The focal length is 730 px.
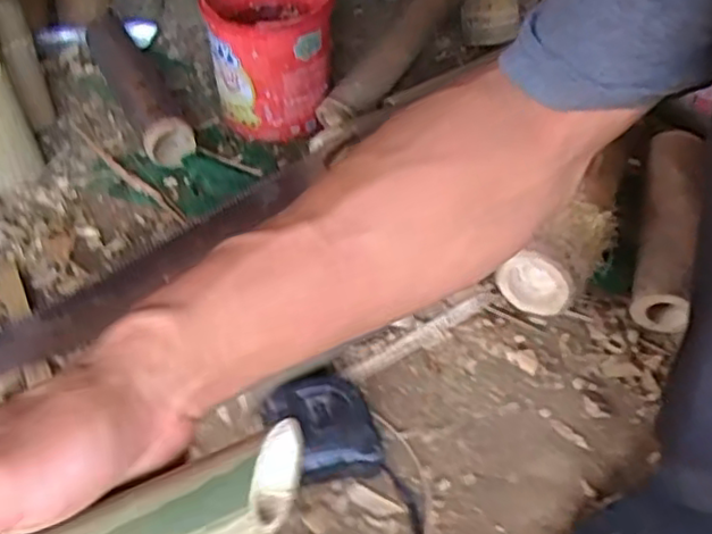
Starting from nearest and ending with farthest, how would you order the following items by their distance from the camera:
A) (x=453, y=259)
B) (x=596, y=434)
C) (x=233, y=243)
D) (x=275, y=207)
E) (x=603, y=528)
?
1. (x=233, y=243)
2. (x=453, y=259)
3. (x=603, y=528)
4. (x=596, y=434)
5. (x=275, y=207)

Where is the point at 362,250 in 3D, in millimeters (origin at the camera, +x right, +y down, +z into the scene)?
(3, -7, 313)

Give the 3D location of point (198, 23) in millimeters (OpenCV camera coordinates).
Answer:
(-229, -353, 1030)

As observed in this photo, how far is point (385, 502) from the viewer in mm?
547

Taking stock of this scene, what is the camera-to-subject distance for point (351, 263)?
310mm

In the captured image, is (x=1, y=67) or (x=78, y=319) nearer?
(x=78, y=319)

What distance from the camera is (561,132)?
34.7 centimetres

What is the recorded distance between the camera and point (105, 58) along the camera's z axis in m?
0.871

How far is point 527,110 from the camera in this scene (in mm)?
342

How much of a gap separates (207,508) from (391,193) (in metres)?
0.148

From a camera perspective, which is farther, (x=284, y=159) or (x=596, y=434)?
(x=284, y=159)

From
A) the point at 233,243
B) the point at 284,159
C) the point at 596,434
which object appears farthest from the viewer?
the point at 284,159

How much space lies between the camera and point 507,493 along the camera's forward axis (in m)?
0.558

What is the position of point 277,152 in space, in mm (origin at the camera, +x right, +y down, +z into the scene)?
(-88, -128, 801)

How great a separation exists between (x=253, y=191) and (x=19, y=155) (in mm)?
256

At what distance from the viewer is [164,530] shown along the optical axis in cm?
25.3

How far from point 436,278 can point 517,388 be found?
0.317m

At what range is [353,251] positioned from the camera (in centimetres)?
31.1

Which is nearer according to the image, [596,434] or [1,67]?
[596,434]

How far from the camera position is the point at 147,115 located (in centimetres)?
77.7

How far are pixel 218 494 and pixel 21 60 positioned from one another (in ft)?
2.163

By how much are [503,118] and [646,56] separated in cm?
6.5

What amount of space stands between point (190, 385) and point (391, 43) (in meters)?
0.654
